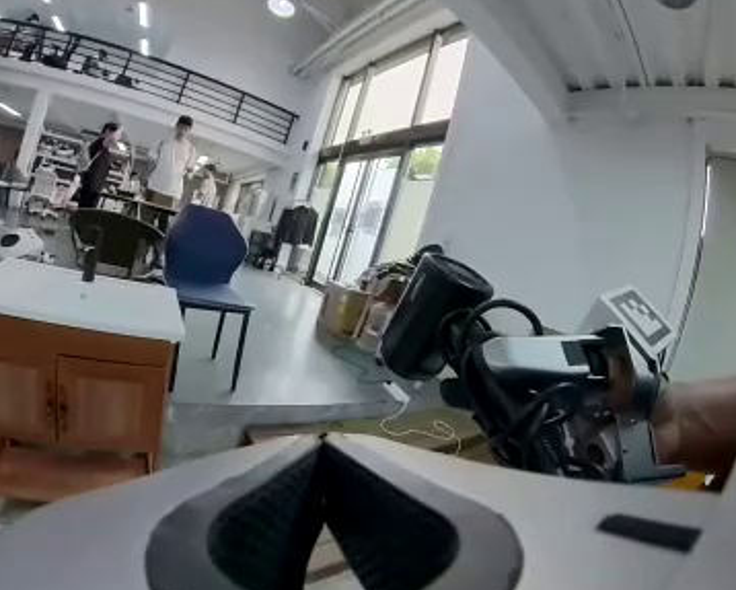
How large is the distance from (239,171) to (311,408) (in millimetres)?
7002

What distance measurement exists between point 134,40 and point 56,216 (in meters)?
4.245

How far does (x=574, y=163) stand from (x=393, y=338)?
8.737 feet

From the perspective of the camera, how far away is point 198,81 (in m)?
4.855

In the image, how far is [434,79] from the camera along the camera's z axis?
12.586 ft

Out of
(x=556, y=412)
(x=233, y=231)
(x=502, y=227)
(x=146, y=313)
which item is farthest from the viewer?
(x=502, y=227)

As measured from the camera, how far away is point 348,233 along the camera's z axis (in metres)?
4.827

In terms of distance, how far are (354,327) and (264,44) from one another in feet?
21.256

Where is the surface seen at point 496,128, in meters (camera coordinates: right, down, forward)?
(1.271, -1.557, 2.692)

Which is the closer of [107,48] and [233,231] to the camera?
[233,231]

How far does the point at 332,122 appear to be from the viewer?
18.807ft

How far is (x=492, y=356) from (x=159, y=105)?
694.8cm

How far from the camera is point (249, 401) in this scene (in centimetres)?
131.6

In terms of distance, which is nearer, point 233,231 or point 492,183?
point 233,231

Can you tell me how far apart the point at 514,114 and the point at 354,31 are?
3729 millimetres

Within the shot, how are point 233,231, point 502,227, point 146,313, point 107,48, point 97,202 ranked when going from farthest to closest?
1. point 107,48
2. point 97,202
3. point 502,227
4. point 233,231
5. point 146,313

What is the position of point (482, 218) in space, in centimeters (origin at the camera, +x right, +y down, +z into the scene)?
(104.9, -67.8, 275.7)

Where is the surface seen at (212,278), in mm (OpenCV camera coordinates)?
(-817, -81, 1505)

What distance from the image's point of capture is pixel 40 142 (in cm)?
356.4

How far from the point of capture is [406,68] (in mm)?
4334

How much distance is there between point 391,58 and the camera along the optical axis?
4585 millimetres

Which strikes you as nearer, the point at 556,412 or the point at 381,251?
the point at 556,412

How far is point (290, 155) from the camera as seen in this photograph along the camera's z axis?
20.243 ft
